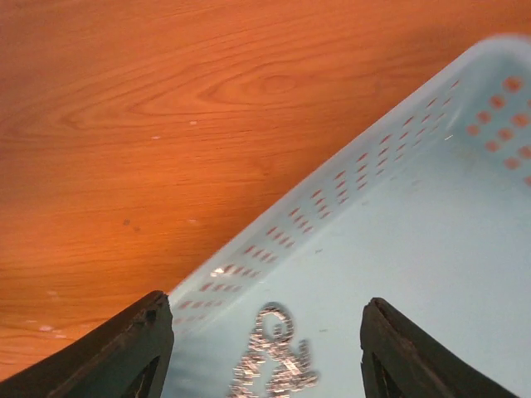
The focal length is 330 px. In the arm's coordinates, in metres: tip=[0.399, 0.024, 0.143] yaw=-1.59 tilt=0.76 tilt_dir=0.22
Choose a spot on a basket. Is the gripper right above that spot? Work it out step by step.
Basket: pixel (413, 219)
Going straight down, the gripper lands at: (314, 291)
Gap right in the image ≈ 0.068 m
Gap up in the image ≈ 0.046 m
Image right, in the arm's axes = (cos(yaw), sin(yaw)) = (cos(-1.59), sin(-1.59)) = (-0.019, -1.000)
Image up, in the arm's axes = (-sin(yaw), cos(yaw)) = (1.000, -0.019)
Move = gap right × image right + gap up × image up = 0.068 × (-0.019, -1.000) + 0.046 × (1.000, -0.019) = (0.045, -0.069) m
New position = tip + move = (0.399, 0.024) + (0.045, -0.069) = (0.444, -0.045) m
Distance to move = √(0.045² + (-0.069)²) = 0.082 m
Lined up (within 0.02 m)? 0.082 ≥ 0.02, so no
